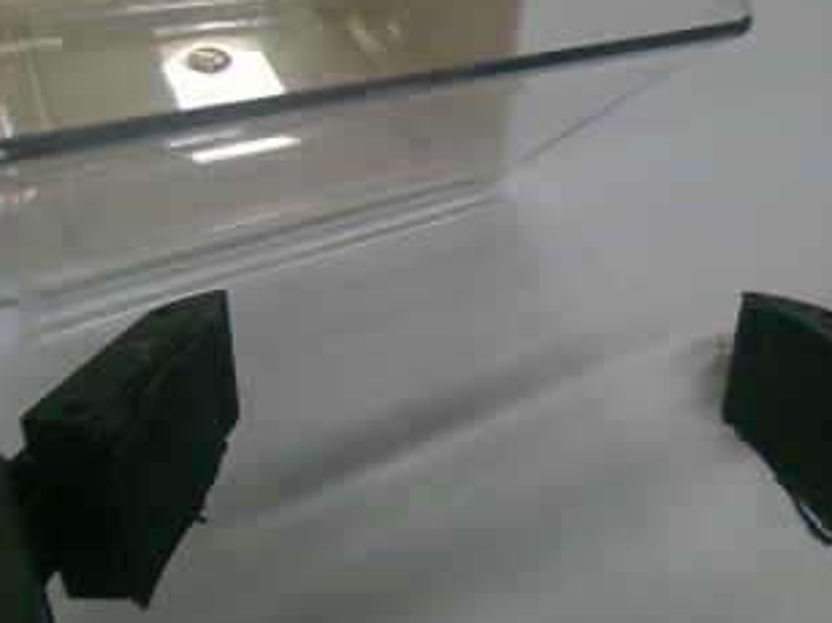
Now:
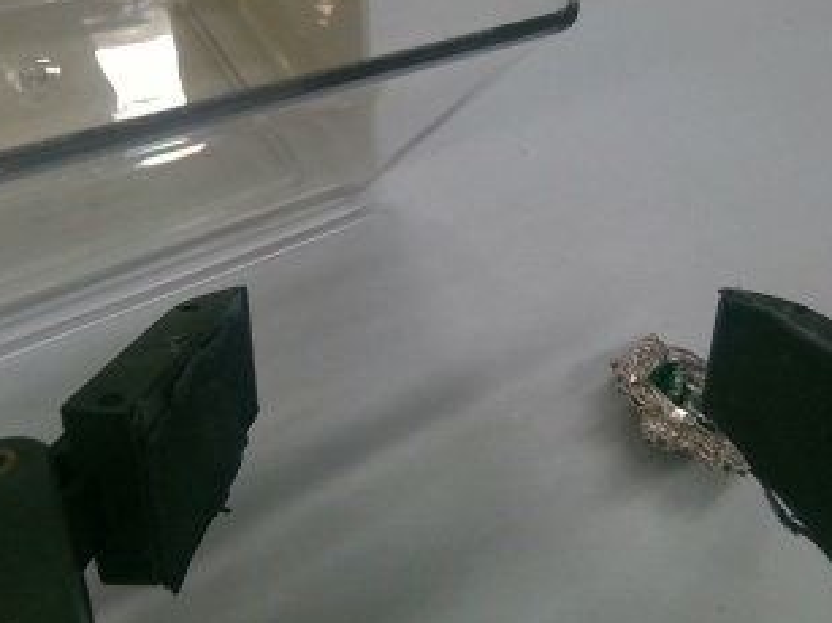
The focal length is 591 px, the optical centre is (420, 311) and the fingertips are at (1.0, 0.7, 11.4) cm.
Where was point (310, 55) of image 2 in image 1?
[452, 49]
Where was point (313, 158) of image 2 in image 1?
[451, 147]
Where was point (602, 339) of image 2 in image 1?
[703, 326]
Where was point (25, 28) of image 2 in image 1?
[194, 23]
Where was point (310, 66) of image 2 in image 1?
[450, 60]
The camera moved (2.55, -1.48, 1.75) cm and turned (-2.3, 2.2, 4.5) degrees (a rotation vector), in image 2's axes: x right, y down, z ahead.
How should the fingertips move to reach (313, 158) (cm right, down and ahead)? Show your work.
In image 1: (451, 147)
Lens distortion: small
Without the rotation = (451, 147) rotated by (2.3, -2.2, -4.5) degrees = (414, 120)
Shift in x = 414 − 313 = 101 px
Pixels from centre = 414 − 420 = -6 px
Depth = (focal length × move right − pixels from centre × move ahead) ÷ shift = (591 × 2.55 − (-6) × 1.75) ÷ 101 = (1507.05 − (-10.5)) ÷ 101 = 1517.55 ÷ 101 = 15.0 cm
Right of the camera = (x − centre x) × depth ÷ focal length = (313 − 420) × 15.0 ÷ 591 = -2.7 cm
Down from the camera = (y − centre y) × depth ÷ focal length = (158 − 311) × 15.0 ÷ 591 = -3.9 cm
Offset = (right, down, depth) − fingertips = (-2.7, -3.9, 15.0) − (1.0, 0.7, 11.4) = (-3.7, -4.6, 3.6) cm
Between the fingers? no
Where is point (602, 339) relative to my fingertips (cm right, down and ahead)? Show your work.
In image 1: (703, 326)
Lens distortion: small
Without the rotation = (703, 326) rotated by (2.3, -2.2, -4.5) degrees = (675, 281)
Shift in x = 675 − 602 = 73 px
Pixels from centre = 675 − 420 = 255 px
Depth = (focal length × move right − pixels from centre × move ahead) ÷ shift = (591 × 2.55 − 255 × 1.75) ÷ 73 = (1507.05 − 446.25) ÷ 73 = 1060.8 ÷ 73 = 14.5 cm
Right of the camera = (x − centre x) × depth ÷ focal length = (602 − 420) × 14.5 ÷ 591 = 4.5 cm
Down from the camera = (y − centre y) × depth ÷ focal length = (339 − 311) × 14.5 ÷ 591 = 0.7 cm
Offset = (right, down, depth) − fingertips = (4.5, 0.7, 14.5) − (1.0, 0.7, 11.4) = (3.5, 0.0, 3.1) cm
Between the fingers? no
